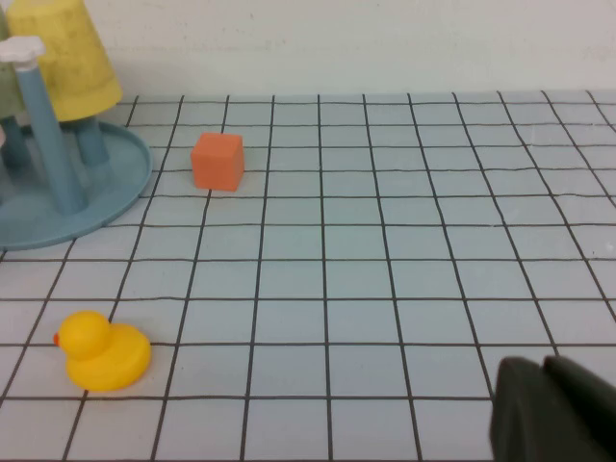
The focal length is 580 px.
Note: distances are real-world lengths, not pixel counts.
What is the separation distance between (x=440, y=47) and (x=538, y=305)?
307 mm

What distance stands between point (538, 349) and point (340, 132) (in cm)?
27.9

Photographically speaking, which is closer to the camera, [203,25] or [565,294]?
[565,294]

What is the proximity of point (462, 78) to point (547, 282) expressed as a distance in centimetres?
28.1

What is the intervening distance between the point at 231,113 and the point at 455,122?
22.1 centimetres

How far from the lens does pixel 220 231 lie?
446mm

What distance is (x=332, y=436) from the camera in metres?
0.318

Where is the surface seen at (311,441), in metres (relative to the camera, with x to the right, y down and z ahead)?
(0.006, 0.110, 0.316)

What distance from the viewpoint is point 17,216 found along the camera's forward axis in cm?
45.2

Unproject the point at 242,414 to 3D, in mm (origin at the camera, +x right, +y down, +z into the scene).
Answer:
(-33, 99, 328)

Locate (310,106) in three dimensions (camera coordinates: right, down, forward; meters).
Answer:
(0.010, -0.134, 0.593)

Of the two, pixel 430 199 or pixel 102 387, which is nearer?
pixel 102 387

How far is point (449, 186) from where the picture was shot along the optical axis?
1.613 ft

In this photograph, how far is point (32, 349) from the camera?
361 millimetres

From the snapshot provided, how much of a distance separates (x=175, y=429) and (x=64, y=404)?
6.7cm

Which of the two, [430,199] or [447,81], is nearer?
[430,199]

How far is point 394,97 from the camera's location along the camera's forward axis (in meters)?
0.606

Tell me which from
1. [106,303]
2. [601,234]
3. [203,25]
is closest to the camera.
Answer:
[106,303]

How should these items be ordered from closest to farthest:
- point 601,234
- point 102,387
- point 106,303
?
point 102,387
point 106,303
point 601,234

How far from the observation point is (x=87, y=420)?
325mm

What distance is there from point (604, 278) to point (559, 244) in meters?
0.040

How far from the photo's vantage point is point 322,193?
482mm

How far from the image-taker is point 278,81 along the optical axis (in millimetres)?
603
